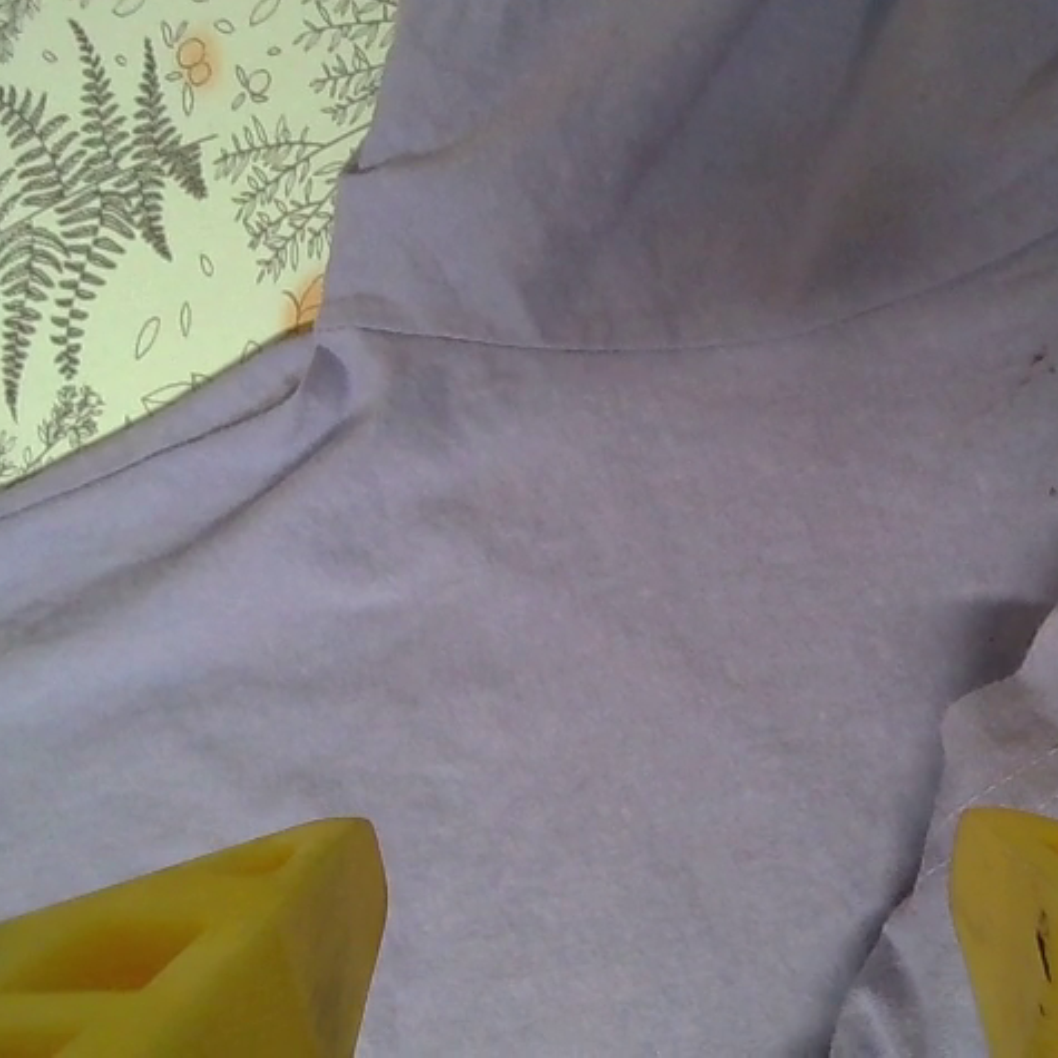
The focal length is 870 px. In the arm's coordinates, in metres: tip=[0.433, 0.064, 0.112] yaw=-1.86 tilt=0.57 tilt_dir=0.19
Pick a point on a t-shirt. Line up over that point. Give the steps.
T-shirt: at (718, 546)
Spot straight below the gripper: (789, 713)
Offset right in the image: about -0.014 m
Offset up in the image: about 0.036 m
Image right, in the arm's axes = (cos(yaw), sin(yaw)) = (cos(-1.86), sin(-1.86)) = (-0.285, -0.958)
Image up, in the arm's axes = (-sin(yaw), cos(yaw)) = (0.958, -0.285)
Move = offset right * image right + offset up * image up = -0.014 * (-0.285, -0.958) + 0.036 * (0.958, -0.285) = (0.038, 0.003) m
Goal = tip + move = (0.433, 0.064) + (0.038, 0.003) = (0.471, 0.067) m
Length of the move = sqrt(0.038^2 + 0.003^2) = 0.038 m
Lined up before moving (within 0.02 m)? 0.038 >= 0.02, so no
